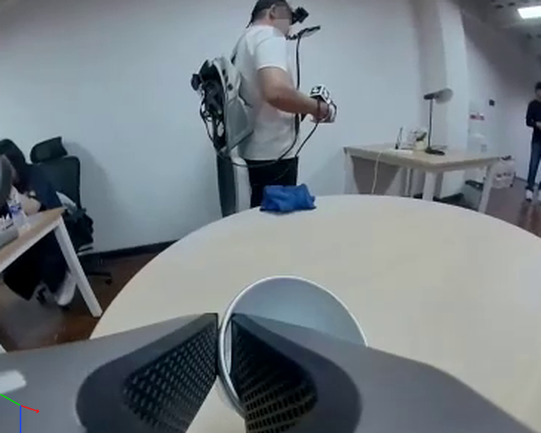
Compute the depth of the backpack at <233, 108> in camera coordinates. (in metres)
about 0.86 metres

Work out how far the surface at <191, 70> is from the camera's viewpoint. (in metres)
about 1.39 metres

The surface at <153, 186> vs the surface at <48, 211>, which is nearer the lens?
the surface at <48, 211>

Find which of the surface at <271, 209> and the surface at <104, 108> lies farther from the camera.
the surface at <104, 108>

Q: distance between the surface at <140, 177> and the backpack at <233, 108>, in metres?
about 1.12 metres

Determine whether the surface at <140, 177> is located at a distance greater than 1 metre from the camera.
yes

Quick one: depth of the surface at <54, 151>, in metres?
about 1.19 metres

